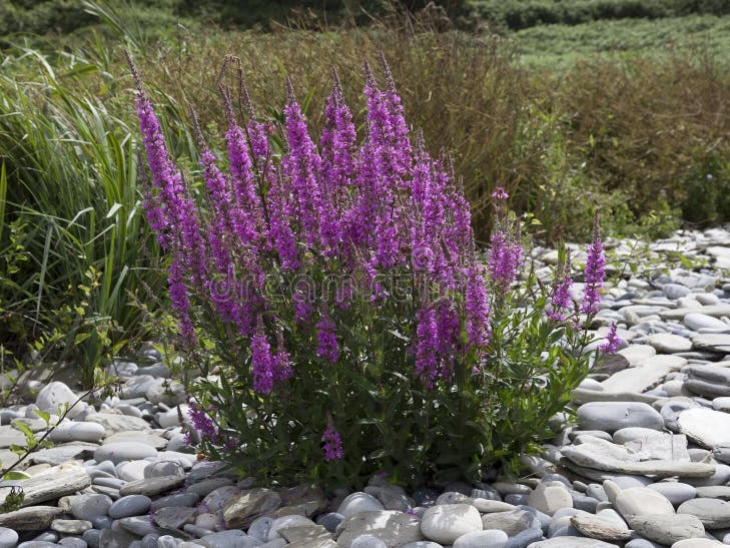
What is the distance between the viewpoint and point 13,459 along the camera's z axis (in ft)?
11.0

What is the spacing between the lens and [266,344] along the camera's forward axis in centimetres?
254

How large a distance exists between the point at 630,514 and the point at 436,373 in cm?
79

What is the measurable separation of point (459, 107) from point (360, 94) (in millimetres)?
761

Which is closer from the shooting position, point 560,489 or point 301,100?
point 560,489

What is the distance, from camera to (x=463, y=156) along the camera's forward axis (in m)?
6.22

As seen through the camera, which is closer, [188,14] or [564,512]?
[564,512]

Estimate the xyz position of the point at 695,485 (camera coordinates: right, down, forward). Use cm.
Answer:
(120, 77, 290)

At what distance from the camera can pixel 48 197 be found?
4.66 m

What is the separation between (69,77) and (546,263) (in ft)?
12.8

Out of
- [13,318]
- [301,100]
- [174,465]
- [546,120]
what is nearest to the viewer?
[174,465]

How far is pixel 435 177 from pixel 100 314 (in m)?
2.31

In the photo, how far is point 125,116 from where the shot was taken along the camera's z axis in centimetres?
580

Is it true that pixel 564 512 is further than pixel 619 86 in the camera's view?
No

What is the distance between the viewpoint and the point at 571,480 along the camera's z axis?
300 cm

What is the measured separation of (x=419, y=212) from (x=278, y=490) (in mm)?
1147

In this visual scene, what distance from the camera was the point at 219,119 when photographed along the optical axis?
18.9ft

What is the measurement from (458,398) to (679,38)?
2101cm

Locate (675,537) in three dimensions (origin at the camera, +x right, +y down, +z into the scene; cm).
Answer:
(96, 82, 248)

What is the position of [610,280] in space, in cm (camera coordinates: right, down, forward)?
(178, 4, 577)

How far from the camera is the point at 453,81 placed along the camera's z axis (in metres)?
6.46

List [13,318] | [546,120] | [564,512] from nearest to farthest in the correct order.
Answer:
1. [564,512]
2. [13,318]
3. [546,120]

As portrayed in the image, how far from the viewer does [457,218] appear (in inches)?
115
